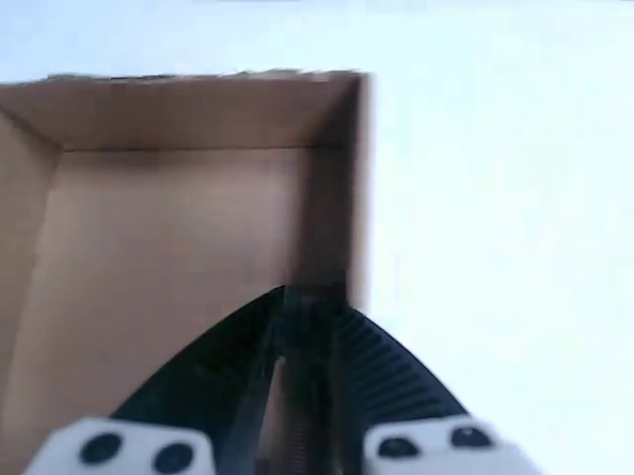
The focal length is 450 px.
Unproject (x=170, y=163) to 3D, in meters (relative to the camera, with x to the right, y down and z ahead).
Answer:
(-0.070, -0.034, 0.203)

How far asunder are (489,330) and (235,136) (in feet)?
0.431

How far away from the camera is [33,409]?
17.8 cm

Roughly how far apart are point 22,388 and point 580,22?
292mm

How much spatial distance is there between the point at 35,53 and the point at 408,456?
268 millimetres

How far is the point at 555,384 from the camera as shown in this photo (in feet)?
0.546

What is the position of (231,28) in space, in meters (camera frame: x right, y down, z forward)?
(-0.048, -0.106, 0.227)

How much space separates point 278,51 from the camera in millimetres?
221

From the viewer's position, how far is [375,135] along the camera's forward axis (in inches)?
8.01

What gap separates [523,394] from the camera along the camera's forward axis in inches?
6.56

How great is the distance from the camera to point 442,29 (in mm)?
215

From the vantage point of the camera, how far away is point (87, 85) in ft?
0.540

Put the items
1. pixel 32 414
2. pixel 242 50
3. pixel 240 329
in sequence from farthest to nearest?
pixel 242 50 > pixel 32 414 > pixel 240 329

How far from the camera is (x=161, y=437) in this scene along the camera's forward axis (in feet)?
0.249

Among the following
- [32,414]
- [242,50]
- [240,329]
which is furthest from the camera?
[242,50]

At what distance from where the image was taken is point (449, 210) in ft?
0.622

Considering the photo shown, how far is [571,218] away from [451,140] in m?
0.059

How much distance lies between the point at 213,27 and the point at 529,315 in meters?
0.201

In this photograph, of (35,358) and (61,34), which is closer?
(35,358)

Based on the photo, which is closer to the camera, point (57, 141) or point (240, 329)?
point (240, 329)

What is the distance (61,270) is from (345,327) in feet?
0.462

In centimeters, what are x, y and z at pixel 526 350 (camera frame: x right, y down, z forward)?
(7.6, 4.3, 17.1)
